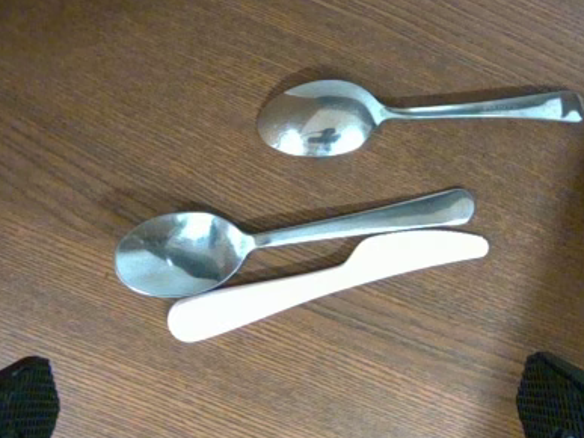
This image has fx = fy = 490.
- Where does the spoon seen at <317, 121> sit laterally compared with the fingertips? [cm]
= 1.4 right
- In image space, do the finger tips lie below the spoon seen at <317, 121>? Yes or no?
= Yes
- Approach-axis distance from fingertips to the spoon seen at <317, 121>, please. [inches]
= 7.4
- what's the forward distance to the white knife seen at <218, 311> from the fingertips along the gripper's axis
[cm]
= 12.9
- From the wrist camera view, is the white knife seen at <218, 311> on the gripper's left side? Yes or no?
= Yes
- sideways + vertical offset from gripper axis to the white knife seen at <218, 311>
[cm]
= 3.7 left, 8.4 down
